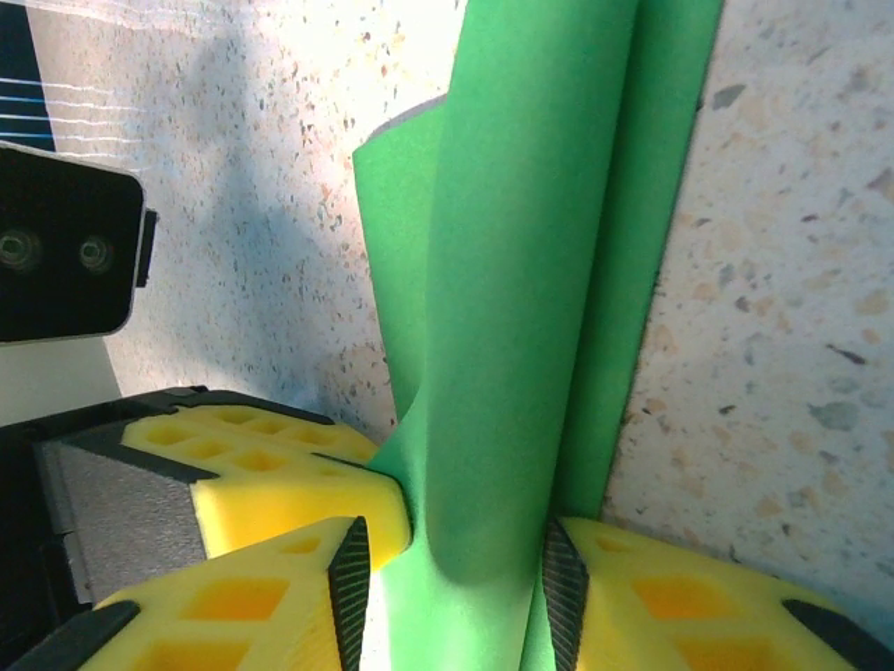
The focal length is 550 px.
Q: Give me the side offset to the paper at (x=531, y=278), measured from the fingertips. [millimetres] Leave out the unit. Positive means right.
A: 10
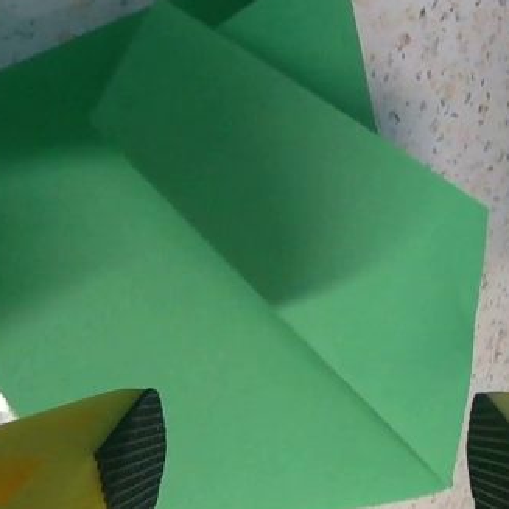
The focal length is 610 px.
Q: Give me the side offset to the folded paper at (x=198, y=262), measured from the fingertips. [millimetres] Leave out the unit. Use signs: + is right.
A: -24
